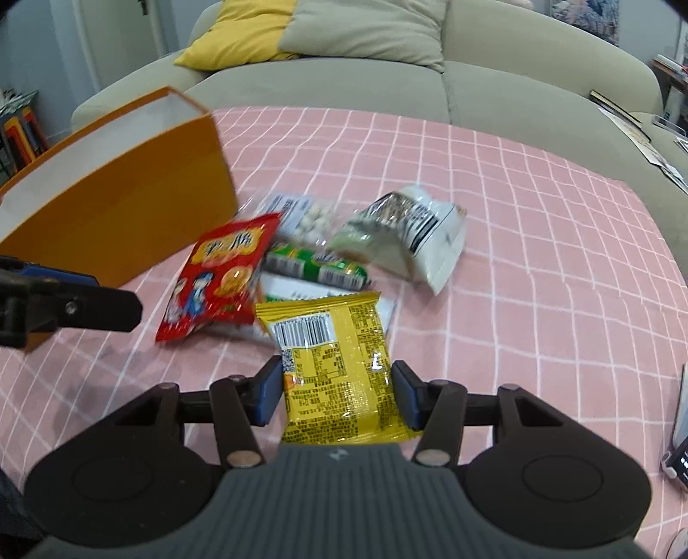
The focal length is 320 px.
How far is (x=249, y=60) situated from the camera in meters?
0.737

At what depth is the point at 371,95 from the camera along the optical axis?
525 mm

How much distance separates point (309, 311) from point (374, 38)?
2.737 feet

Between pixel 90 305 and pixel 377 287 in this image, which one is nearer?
pixel 90 305

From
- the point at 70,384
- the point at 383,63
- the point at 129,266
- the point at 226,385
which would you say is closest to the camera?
the point at 226,385

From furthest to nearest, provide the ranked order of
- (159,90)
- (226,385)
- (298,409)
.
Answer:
(159,90) → (298,409) → (226,385)

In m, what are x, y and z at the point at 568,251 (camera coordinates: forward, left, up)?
(0.267, -0.233, 0.041)

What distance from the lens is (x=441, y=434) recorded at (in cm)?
6.4

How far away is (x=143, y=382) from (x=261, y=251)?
0.135 metres

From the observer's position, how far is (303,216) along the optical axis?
0.283 m

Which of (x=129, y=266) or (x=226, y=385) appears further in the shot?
(x=129, y=266)

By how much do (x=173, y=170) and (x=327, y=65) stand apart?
2.059ft

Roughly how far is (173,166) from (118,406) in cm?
19.5

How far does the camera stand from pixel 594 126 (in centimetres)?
49.9

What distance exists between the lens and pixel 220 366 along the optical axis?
21.3 cm

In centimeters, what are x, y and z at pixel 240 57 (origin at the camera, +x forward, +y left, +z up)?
(72.6, 29.0, 68.2)

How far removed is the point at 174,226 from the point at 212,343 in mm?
120

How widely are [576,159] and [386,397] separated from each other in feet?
1.801

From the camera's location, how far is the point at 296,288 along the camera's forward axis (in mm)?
238

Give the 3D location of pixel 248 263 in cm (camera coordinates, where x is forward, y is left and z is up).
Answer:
(21.9, 6.4, 1.9)

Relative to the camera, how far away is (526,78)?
0.710 meters

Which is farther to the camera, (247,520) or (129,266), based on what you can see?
(129,266)

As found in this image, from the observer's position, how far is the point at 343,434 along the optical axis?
128 millimetres
